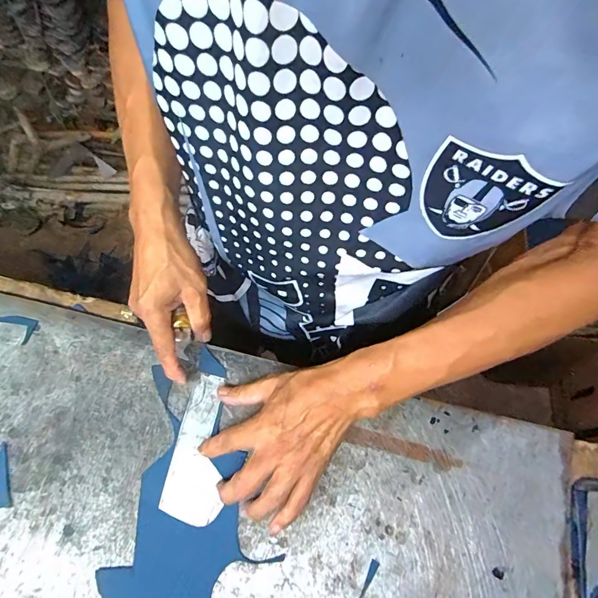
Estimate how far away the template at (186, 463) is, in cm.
37.2
